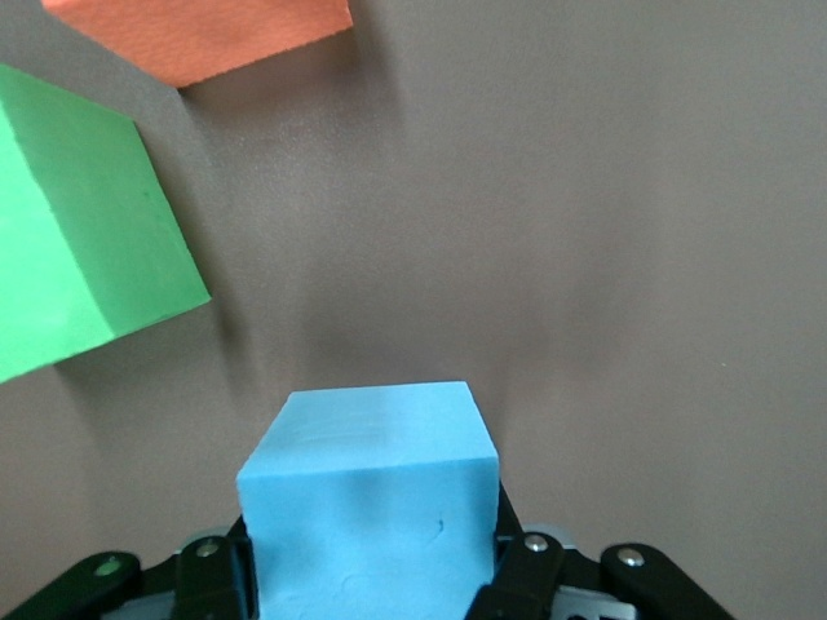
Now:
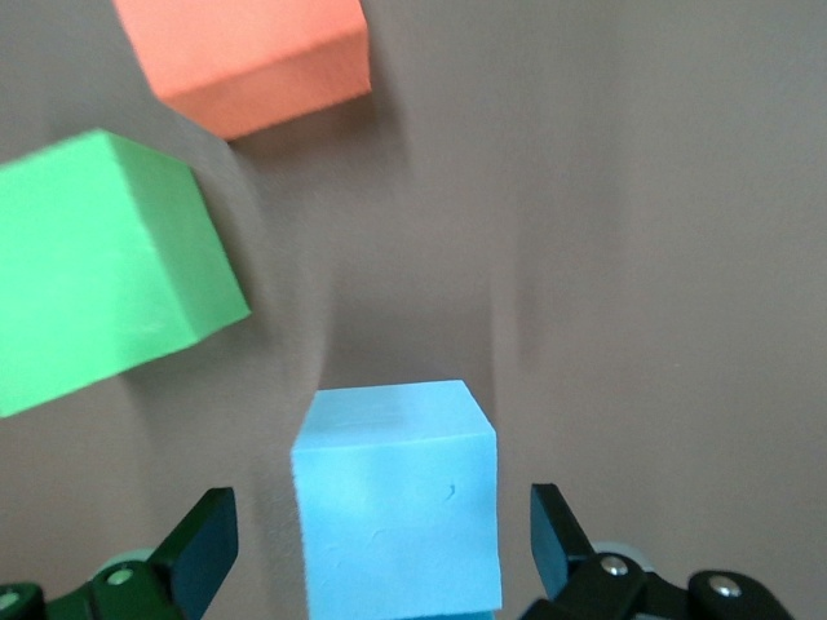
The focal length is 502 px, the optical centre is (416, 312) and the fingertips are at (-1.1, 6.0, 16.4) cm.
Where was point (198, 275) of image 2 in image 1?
[129, 253]
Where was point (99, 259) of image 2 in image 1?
out of view
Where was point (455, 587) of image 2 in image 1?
out of view
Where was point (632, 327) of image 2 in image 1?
[670, 319]
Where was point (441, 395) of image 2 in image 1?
[436, 401]
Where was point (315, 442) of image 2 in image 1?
[271, 463]
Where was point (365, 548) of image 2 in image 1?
[332, 597]
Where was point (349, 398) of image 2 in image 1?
[325, 403]
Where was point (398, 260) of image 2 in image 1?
[388, 236]
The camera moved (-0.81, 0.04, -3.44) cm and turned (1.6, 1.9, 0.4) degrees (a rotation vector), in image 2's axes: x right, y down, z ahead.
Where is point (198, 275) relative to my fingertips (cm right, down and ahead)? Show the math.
In image 1: (129, 253)
Lens distortion: small
With the camera's turn undone = (129, 253) rotated by (-1.6, -1.9, -0.4) degrees = (107, 268)
Shift in x = 107 - 198 = -91 px
Pixels from centre = 107 - 416 = -309 px
Depth = (focal length * move right - pixels from centre * move ahead) / shift = (502 * (-0.81) - (-309) * (-3.44)) / (-91) = (-406.62 - 1062.96) / (-91) = -1469.58 / (-91) = 16.1 cm
Right of the camera = (x - centre x) * depth / focal length = (198 - 416) * 16.1 / 502 = -7.0 cm
Down from the camera = (y - centre y) * depth / focal length = (275 - 312) * 16.1 / 502 = -1.2 cm
From the fingertips = (right, down, depth) - fingertips = (-7.0, -1.2, 16.1) - (-1.1, 6.0, 16.4) = (-5.9, -7.2, -0.3) cm
Is that point where the fingertips would close? no
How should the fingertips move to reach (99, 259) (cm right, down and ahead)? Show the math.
In image 1: out of view, so can't triangulate
Depth ≈ 13.5 cm
Right of the camera = (x - centre x) * depth / focal length = (99 - 416) * 13.5 / 502 = -8.5 cm
Down from the camera = (y - centre y) * depth / focal length = (259 - 312) * 13.5 / 502 = -1.4 cm
From the fingertips = (right, down, depth) - fingertips = (-8.5, -1.4, 13.5) - (-1.1, 6.0, 16.4) = (-7.4, -7.4, -2.9) cm
Is that point where the fingertips would close? no
